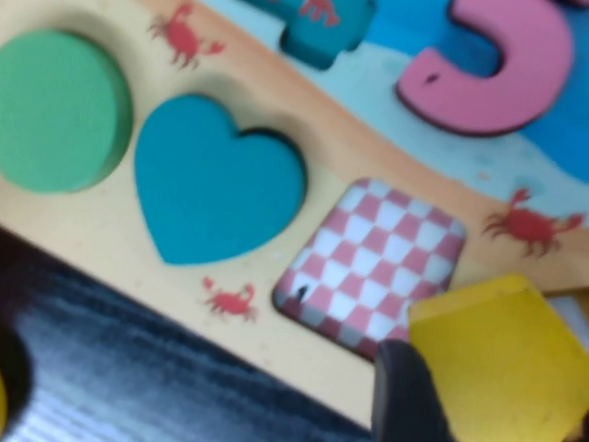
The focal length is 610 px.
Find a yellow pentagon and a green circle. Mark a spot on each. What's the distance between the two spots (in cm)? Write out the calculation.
Yellow pentagon: pixel (497, 368), depth: about 8.5 cm
Green circle: pixel (50, 108), depth: about 9.0 cm
Gap in the image plane: about 7.3 cm
Depth gap = 9.0 - 8.5 = 0.5 cm
Total distance = sqrt(gap in the image plane^2 + depth gap^2) = sqrt(7.3^2 + 0.5^2) = 7.3 cm
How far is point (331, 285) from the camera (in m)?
0.096
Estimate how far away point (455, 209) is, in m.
0.089
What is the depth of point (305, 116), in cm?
8.9
